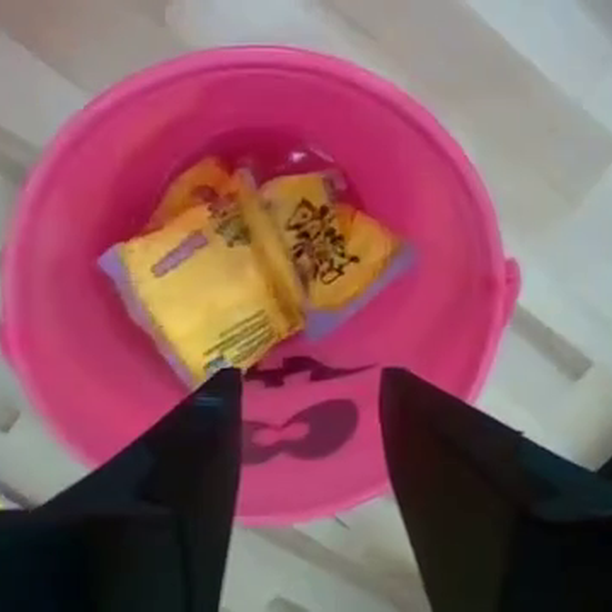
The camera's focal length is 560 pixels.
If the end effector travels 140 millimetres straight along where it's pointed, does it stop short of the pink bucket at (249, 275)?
No.
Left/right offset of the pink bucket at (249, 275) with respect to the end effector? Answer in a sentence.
Seen from the wrist camera, the pink bucket at (249, 275) is offset from the fingertips by 20 millimetres to the left.
